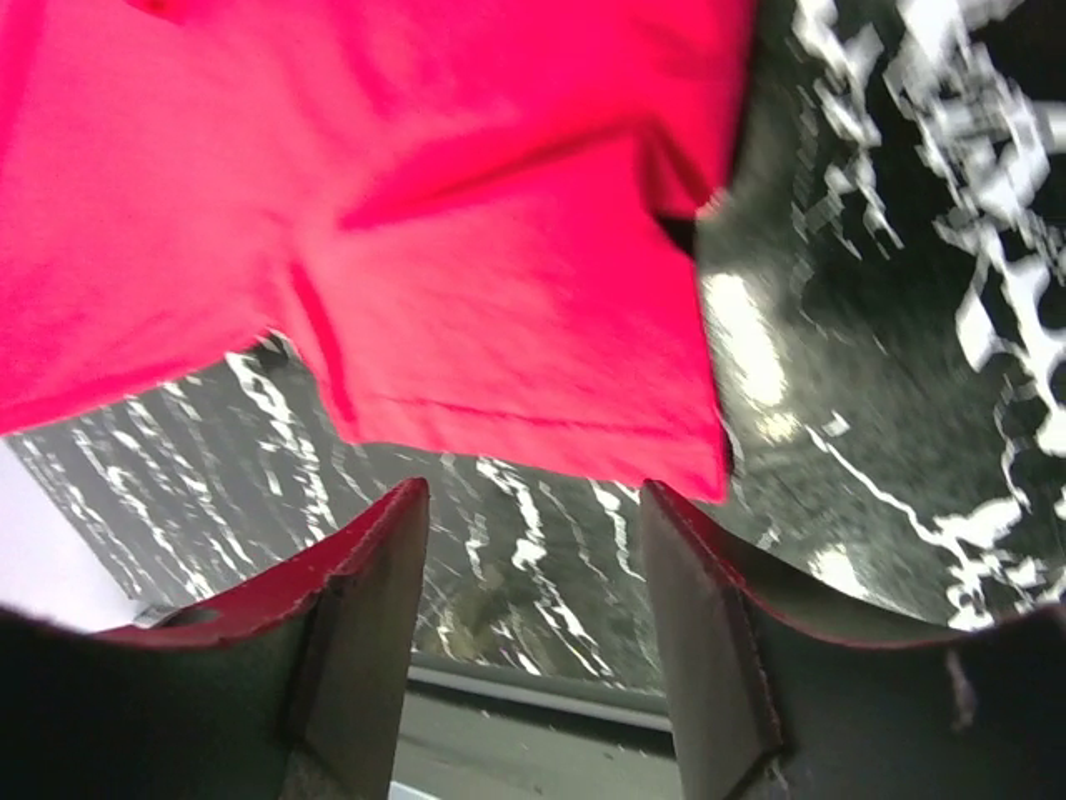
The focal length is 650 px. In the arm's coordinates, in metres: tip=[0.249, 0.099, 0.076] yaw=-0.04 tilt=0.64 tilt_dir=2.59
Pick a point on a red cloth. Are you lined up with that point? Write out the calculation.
Red cloth: pixel (412, 187)
Spot straight below the gripper: (650, 374)
Gap right in the image ≈ -0.082 m
Gap up in the image ≈ 0.045 m
Image right, in the arm's axes = (cos(yaw), sin(yaw)) = (cos(-0.04), sin(-0.04)) = (0.999, -0.040)
Image up, in the arm's axes = (-sin(yaw), cos(yaw)) = (0.040, 0.999)
Move = gap right · image right + gap up · image up = -0.082 · (0.999, -0.040) + 0.045 · (0.040, 0.999) = (-0.080, 0.048) m
Target = tip + move = (0.249, 0.099) + (-0.080, 0.048) = (0.169, 0.147) m
Distance to move = √((-0.080)² + 0.048²) = 0.093 m
Lined up (within 0.02 m)? 0.093 ≥ 0.02, so no
